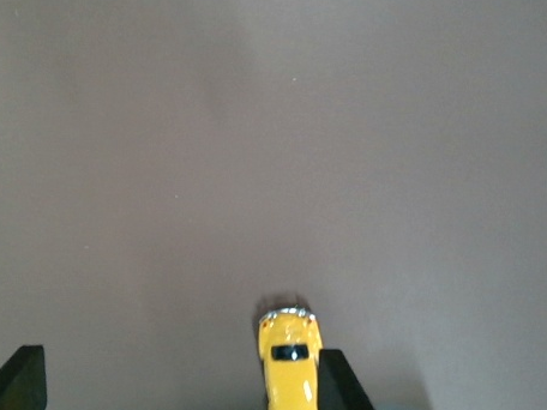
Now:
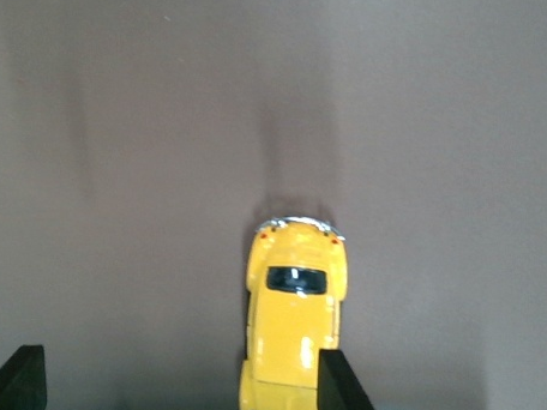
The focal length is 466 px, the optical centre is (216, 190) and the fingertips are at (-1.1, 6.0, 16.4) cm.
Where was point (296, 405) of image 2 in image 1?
out of view
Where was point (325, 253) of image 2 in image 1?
[305, 330]
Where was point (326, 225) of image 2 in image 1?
[303, 311]
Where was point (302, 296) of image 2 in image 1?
[296, 362]
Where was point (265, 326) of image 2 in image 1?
[276, 381]
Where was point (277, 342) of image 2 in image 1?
[286, 390]
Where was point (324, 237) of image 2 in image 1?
[303, 320]
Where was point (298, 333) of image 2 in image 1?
[298, 383]
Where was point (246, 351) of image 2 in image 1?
[268, 398]
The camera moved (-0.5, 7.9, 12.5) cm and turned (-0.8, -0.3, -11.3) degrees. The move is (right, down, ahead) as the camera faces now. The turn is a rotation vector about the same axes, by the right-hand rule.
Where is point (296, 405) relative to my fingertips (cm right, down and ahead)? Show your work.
Same point in image 1: out of view, so can't triangulate
Estimated depth ≈ 21.2 cm
Right of the camera = (x − centre x) × depth / focal length = (296 − 216) × 21.2 / 466 = 3.6 cm
Down from the camera = (y − centre y) × depth / focal length = (405 − 190) × 21.2 / 466 = 9.8 cm
Offset = (right, down, depth) − fingertips = (3.6, 9.8, 21.2) − (-1.1, 6.0, 16.4) = (4.7, 3.8, 4.8) cm
Between the fingers? no
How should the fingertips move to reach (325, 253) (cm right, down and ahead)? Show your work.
Same point in image 1: (305, 330)
Lens distortion: small
Without the rotation = (305, 330) rotated by (0.8, 0.3, 11.3) degrees = (279, 338)
Parallax in y = 338 − 253 = 85 px
Pixels from centre = 338 − 190 = 148 px
Depth = (focal length × move down − pixels from centre × move ahead) / parallax = (466 × 7.9 − 148 × 12.5) / 85 = (3681.4 − 1850) / 85 = 1831.4 / 85 = 21.5 cm
Right of the camera = (x − centre x) × depth / focal length = (325 − 216) × 21.5 / 466 = 5.0 cm
Down from the camera = (y − centre y) × depth / focal length = (253 − 190) × 21.5 / 466 = 2.9 cm
Offset = (right, down, depth) − fingertips = (5.0, 2.9, 21.5) − (-1.1, 6.0, 16.4) = (6.1, -3.1, 5.1) cm
Between the fingers? no
